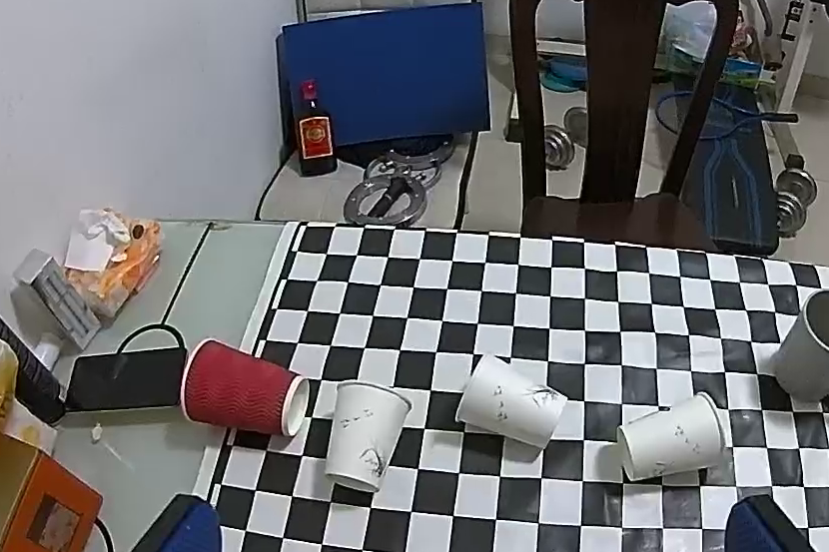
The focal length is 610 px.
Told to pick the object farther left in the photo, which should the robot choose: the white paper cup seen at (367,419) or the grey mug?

The white paper cup

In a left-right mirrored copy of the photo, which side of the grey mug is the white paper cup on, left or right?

Right

